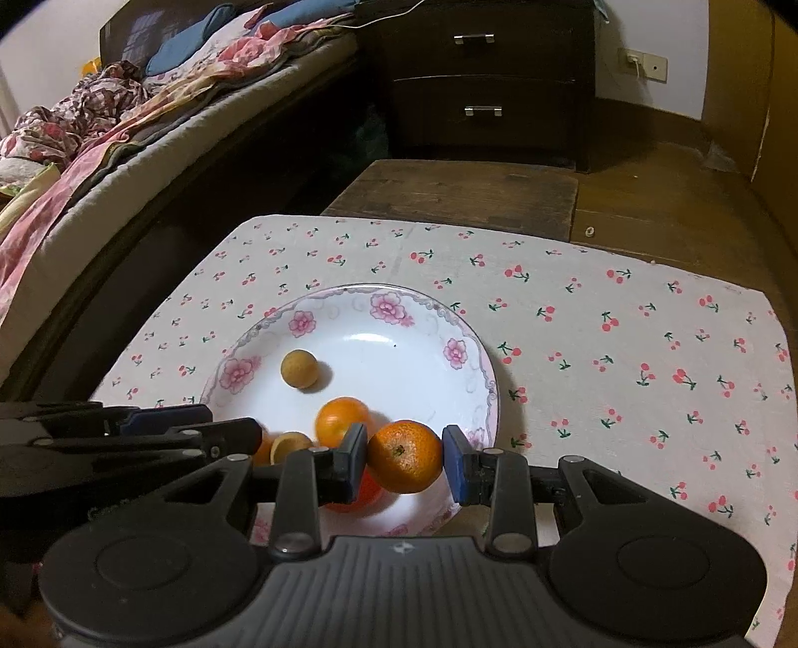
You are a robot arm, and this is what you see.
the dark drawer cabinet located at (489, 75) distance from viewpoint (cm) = 69.4
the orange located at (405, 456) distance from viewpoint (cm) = 12.8
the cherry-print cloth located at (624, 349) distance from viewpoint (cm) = 21.6
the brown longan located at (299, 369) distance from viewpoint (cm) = 23.0
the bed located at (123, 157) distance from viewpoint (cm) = 32.0
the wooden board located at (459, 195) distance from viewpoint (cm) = 38.3
